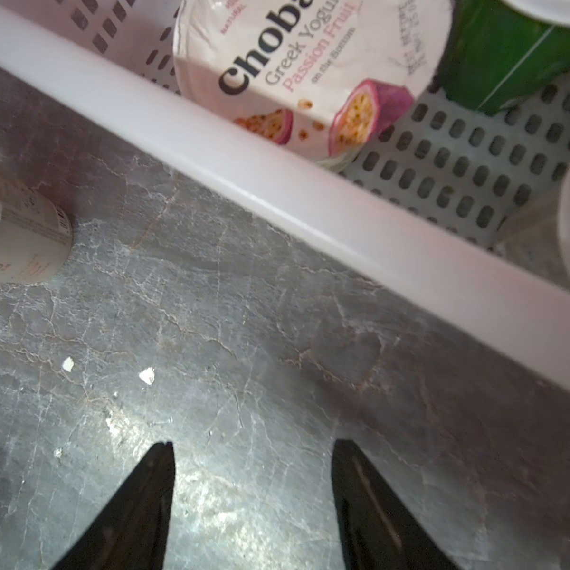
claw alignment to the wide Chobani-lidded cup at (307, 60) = right by 0.020 m, up by 0.102 m
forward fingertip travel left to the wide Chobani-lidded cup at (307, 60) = 0.073 m
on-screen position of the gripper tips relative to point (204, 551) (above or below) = above
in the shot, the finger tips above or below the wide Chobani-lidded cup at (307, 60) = below
